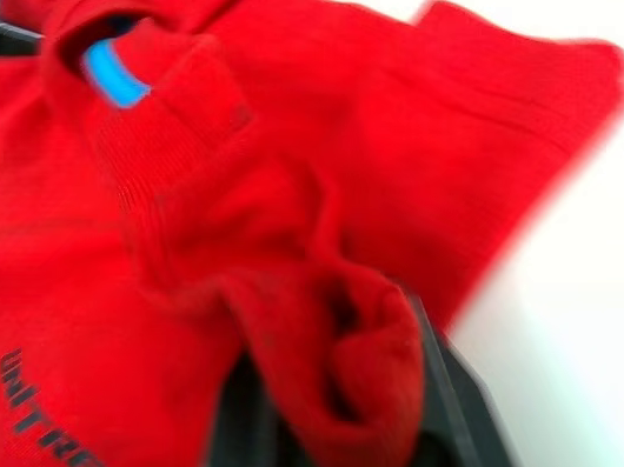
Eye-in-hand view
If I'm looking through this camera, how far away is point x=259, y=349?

61 mm

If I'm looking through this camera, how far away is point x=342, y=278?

72 mm

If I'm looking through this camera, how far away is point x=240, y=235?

90 mm

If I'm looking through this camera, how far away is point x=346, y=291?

70 mm

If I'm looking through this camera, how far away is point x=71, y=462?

98 mm

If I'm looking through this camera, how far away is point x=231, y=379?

61 mm

